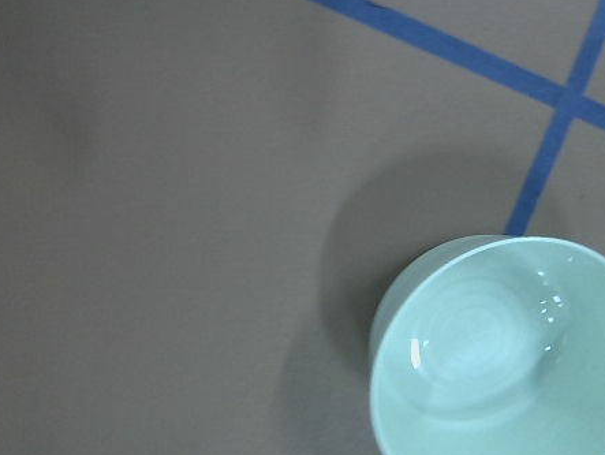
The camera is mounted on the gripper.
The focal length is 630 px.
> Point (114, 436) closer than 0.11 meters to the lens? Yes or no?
No
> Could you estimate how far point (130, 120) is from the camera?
About 24.4 centimeters
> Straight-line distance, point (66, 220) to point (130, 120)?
About 4.6 centimeters
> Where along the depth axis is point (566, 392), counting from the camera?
About 28.2 centimeters
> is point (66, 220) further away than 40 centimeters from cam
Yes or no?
No
